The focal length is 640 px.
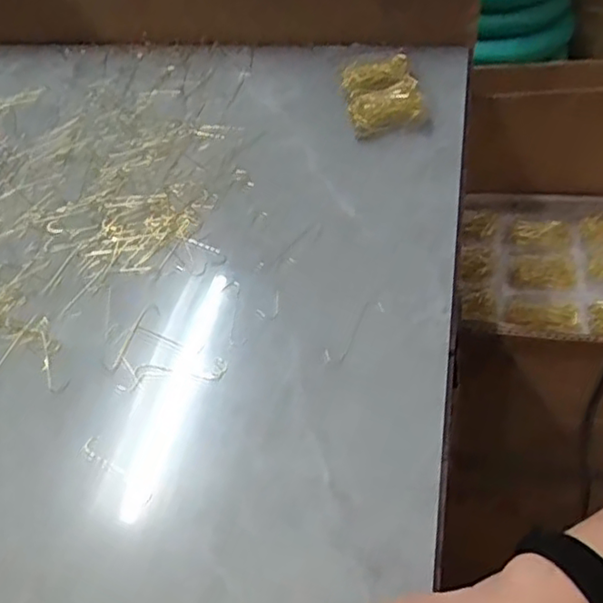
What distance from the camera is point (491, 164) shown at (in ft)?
2.864

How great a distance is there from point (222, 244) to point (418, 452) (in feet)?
0.835

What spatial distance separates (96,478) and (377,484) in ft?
0.583

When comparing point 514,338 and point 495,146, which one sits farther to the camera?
point 495,146

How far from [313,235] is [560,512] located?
1.664 ft

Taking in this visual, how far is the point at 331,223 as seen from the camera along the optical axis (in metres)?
0.564

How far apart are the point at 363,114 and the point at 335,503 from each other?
398mm

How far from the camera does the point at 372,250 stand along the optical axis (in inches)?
20.78

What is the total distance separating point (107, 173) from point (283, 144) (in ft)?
0.578

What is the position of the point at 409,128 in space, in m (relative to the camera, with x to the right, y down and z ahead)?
(0.106, -0.171, 0.637)

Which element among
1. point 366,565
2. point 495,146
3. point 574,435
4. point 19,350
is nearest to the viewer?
point 366,565

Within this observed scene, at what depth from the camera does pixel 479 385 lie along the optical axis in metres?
0.634

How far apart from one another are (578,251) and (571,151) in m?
0.147

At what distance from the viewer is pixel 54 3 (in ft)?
2.746

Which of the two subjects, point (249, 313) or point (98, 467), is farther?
point (249, 313)

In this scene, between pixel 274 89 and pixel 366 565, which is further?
pixel 274 89

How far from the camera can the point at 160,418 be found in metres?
0.434

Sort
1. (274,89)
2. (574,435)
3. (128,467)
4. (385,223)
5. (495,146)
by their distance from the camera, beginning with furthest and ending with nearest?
(495,146) → (274,89) → (574,435) → (385,223) → (128,467)

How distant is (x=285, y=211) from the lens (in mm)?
572

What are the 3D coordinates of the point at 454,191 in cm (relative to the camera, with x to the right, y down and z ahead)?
(13.3, -9.6, 56.0)

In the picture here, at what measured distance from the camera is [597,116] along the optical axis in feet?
2.573

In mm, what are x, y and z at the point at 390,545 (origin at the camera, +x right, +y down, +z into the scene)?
(51, 138, 364)

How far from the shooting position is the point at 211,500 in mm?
394
